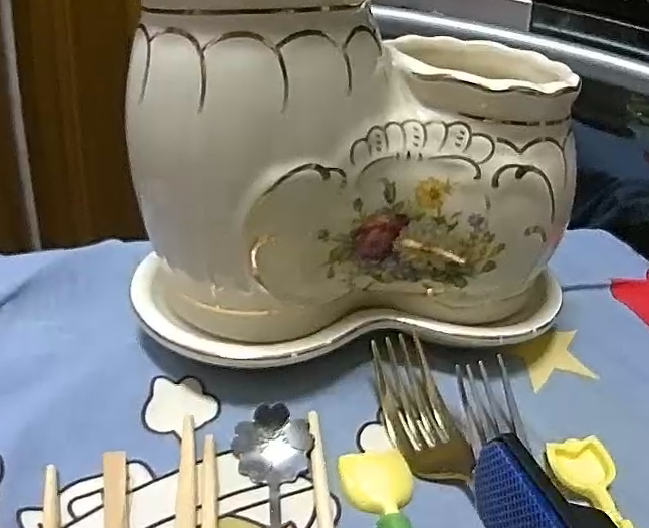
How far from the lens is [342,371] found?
0.794 ft

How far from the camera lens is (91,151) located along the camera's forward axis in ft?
2.393

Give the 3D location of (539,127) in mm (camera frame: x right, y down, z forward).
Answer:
(76, -47, 202)

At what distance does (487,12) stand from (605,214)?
0.188 metres

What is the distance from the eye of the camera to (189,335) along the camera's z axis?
0.219m

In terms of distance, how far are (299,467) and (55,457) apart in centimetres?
8.2

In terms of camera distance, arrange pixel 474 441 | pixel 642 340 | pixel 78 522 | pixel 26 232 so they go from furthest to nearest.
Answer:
pixel 26 232, pixel 642 340, pixel 474 441, pixel 78 522

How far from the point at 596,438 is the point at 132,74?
0.213m

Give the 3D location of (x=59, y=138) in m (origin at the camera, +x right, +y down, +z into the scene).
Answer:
(-0.346, -0.169, 0.754)

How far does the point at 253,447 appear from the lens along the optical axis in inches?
7.90

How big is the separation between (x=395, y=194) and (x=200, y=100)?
0.235 feet

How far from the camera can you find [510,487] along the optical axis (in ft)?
0.327

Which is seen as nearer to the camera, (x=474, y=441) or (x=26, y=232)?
(x=474, y=441)

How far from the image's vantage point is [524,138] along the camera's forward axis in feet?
0.662

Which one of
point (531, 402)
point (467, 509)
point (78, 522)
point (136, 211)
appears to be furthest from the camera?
point (136, 211)

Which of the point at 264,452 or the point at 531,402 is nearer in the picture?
the point at 264,452

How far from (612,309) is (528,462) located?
0.223 m

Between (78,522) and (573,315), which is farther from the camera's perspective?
(573,315)

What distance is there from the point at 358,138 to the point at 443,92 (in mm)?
36

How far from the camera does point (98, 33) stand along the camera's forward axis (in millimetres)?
637

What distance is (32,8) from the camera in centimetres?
68.2

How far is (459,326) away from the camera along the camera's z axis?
0.776 feet

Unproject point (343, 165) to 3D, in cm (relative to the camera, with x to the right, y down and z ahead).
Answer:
(0.6, -3.0, 18.8)
